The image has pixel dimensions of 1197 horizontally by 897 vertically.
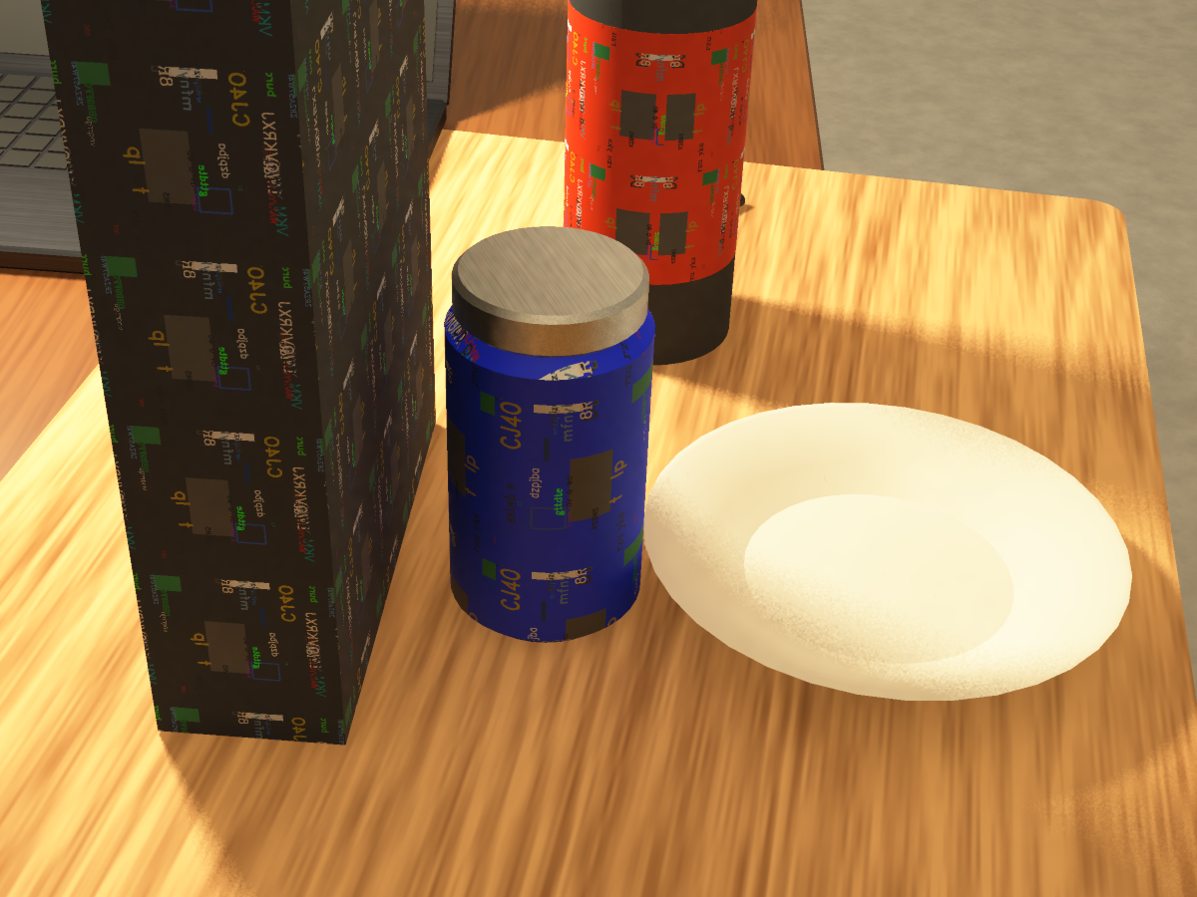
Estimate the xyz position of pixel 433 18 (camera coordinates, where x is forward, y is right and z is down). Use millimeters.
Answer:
(933, -91, -237)

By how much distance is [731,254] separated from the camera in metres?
0.732

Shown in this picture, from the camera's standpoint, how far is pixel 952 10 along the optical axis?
378.0 cm

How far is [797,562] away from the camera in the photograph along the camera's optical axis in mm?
620

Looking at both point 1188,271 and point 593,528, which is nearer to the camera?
point 593,528

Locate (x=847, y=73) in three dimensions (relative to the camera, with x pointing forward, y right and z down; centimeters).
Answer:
(345.9, 50.8, -76.6)

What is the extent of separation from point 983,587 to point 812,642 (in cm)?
7.3

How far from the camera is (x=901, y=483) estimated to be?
0.658 metres

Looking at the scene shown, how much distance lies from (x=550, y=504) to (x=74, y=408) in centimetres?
25.3

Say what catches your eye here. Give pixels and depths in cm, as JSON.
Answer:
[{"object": "jar", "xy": [548, 431], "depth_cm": 52.8}]

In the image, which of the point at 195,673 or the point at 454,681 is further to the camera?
the point at 454,681

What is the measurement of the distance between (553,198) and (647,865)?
44.4 centimetres

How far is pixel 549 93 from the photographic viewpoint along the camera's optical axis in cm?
98.1

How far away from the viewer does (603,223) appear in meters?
0.705

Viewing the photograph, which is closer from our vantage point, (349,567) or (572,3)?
(349,567)

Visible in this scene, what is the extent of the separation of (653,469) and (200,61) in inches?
11.96

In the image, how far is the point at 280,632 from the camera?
0.515m

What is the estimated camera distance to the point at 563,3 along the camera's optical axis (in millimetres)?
1103
